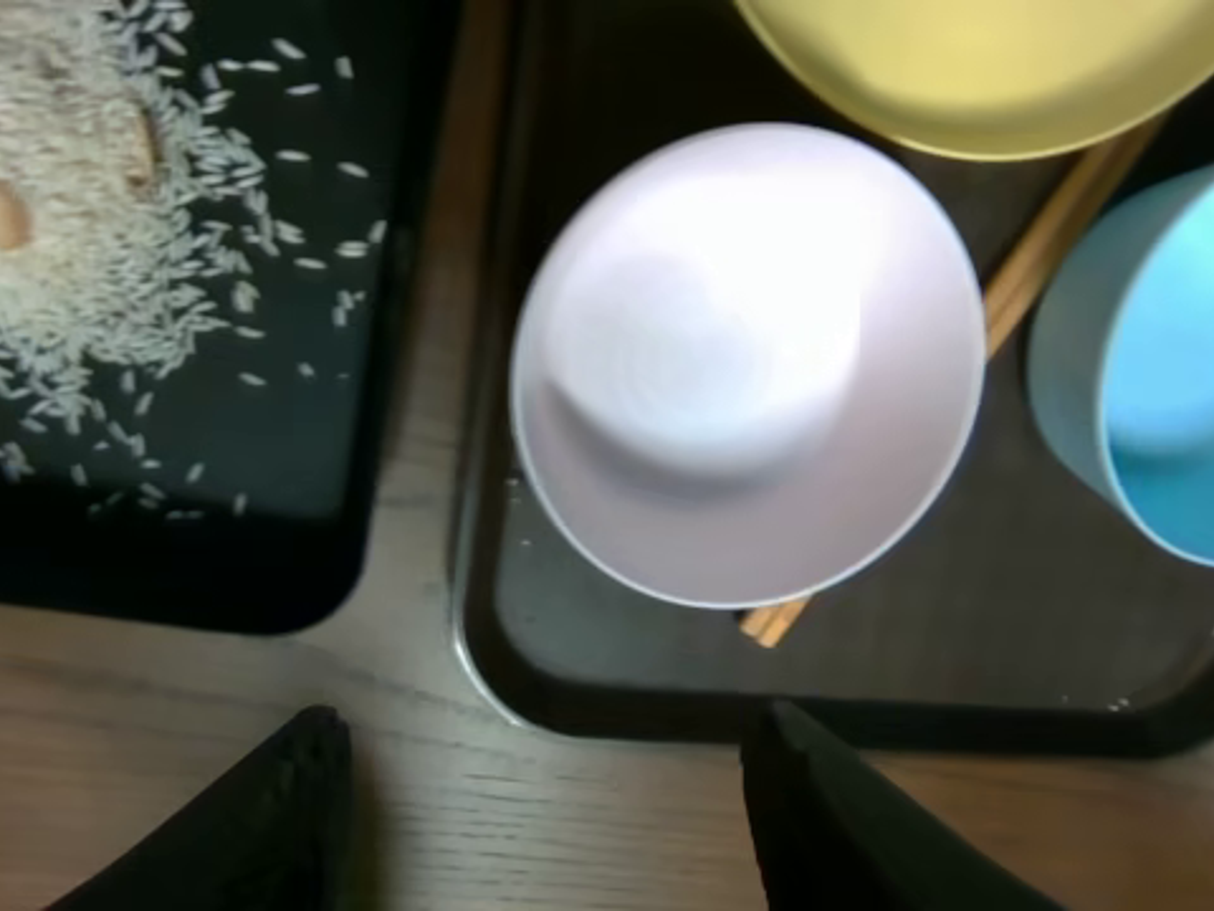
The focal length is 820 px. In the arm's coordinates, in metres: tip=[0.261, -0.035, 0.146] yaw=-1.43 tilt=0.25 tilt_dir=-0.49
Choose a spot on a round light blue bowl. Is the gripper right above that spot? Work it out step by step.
Round light blue bowl: at (1189, 317)
Where the gripper would land: (461, 439)
Error right in the image ≈ 0.231 m
Error up in the image ≈ 0.037 m
Image right, in the arm's axes = (cos(yaw), sin(yaw)) = (cos(-1.43), sin(-1.43)) = (0.140, -0.990)
Image up, in the arm's axes = (-sin(yaw), cos(yaw)) = (0.990, 0.140)
Move = error right × image right + error up × image up = 0.231 × (0.140, -0.990) + 0.037 × (0.990, 0.140) = (0.069, -0.224) m
New position = tip + move = (0.261, -0.035) + (0.069, -0.224) = (0.330, -0.259) m
Length of the move = √(0.069² + (-0.224)²) = 0.234 m
Lined up (within 0.02 m)? 0.234 ≥ 0.02, so no
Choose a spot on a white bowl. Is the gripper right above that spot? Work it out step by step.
White bowl: at (752, 342)
Where the gripper would land: (461, 439)
Error right in the image ≈ 0.085 m
Error up in the image ≈ 0.029 m
Image right, in the arm's axes = (cos(yaw), sin(yaw)) = (cos(-1.43), sin(-1.43)) = (0.140, -0.990)
Image up, in the arm's axes = (-sin(yaw), cos(yaw)) = (0.990, 0.140)
Move = error right × image right + error up × image up = 0.085 × (0.140, -0.990) + 0.029 × (0.990, 0.140) = (0.041, -0.080) m
New position = tip + move = (0.261, -0.035) + (0.041, -0.080) = (0.302, -0.115) m
Length of the move = √(0.041² + (-0.080)²) = 0.090 m
Lined up (within 0.02 m)? 0.090 ≥ 0.02, so no
